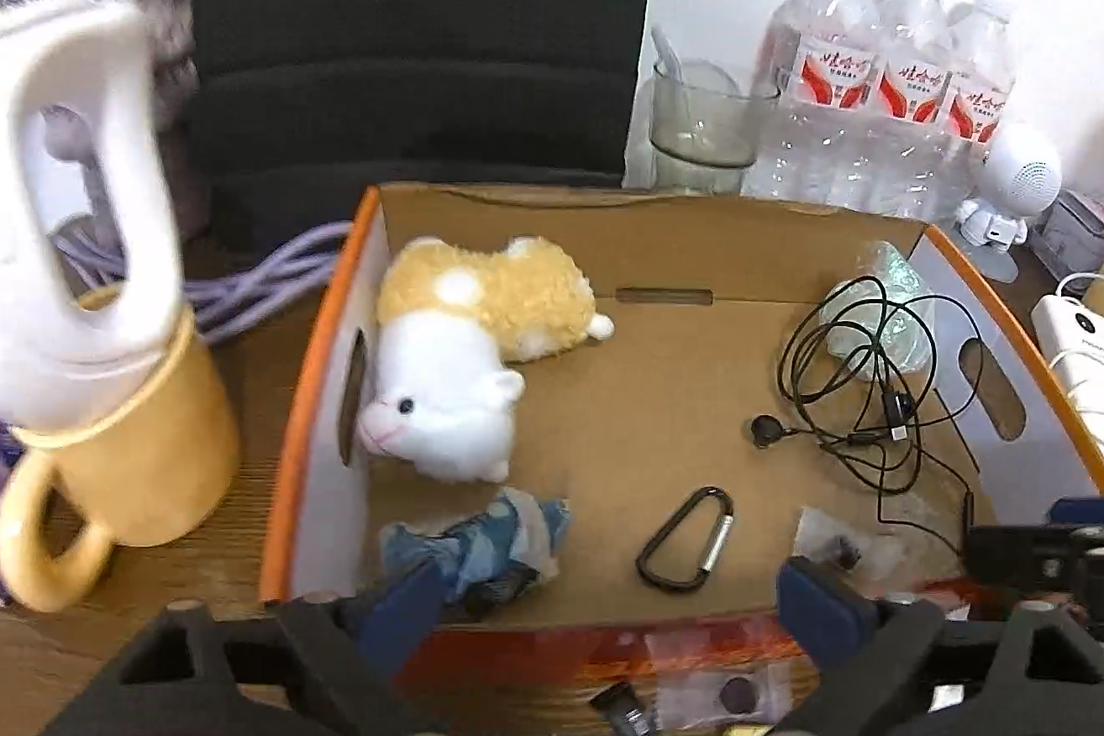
### Does the carabiner fit in 1.1 centimeters of space side to side?
No

### If you stretched a string from the carabiner at column 707, row 492 straight to the box at column 637, row 420, how long would it be?
Approximately 5 centimeters

### depth from camera for the plush toy
Approximately 26 centimeters

